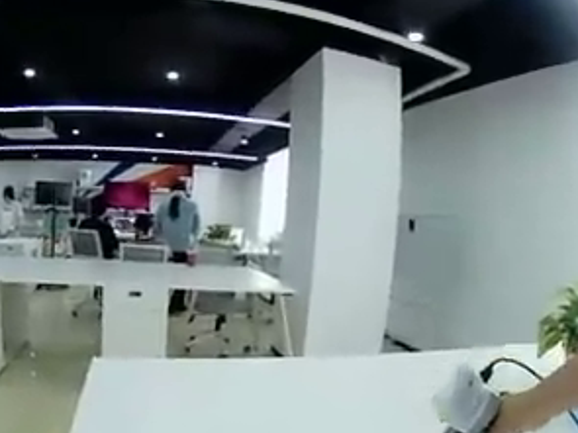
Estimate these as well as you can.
At what distance from the camera does the spot at (524, 34) appear?
a: 249 cm
b: 116 cm
Answer:
a
At what distance from the camera does the spot at (332, 206) appear?
a: 294 cm
b: 135 cm
Answer:
a
At what distance from the camera does the spot at (93, 116) appear?
a: 888 cm
b: 465 cm
c: 1697 cm
d: 243 cm
Answer:
b
At what distance from the camera does the spot at (385, 36) appear?
a: 280 cm
b: 65 cm
c: 135 cm
Answer:
a
At what distance from the camera does the spot at (471, 298) appear?
a: 310 cm
b: 72 cm
c: 149 cm
Answer:
a
At what distance from the camera does the spot at (430, 377) appear?
a: 111 cm
b: 157 cm
c: 79 cm
Answer:
a
Distance of the spot at (381, 202) from the lens?
a: 306 cm
b: 146 cm
c: 641 cm
d: 1343 cm
Answer:
a
How far is the spot at (430, 377) to the spot at (332, 206)?
a: 97 cm
b: 136 cm
c: 190 cm
d: 267 cm
Answer:
c
